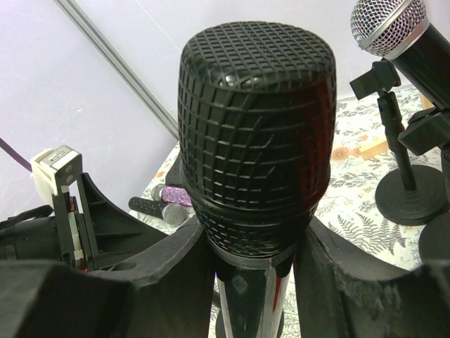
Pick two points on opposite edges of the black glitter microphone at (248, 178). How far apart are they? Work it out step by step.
Actual span ≈ 4.0 cm
Opposite edges: (183, 177), (328, 181)
Apparent span = √((328 - 183)² + (181 - 177)²) = 145 px
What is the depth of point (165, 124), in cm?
105.1
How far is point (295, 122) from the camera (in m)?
0.07
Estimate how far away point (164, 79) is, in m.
0.92
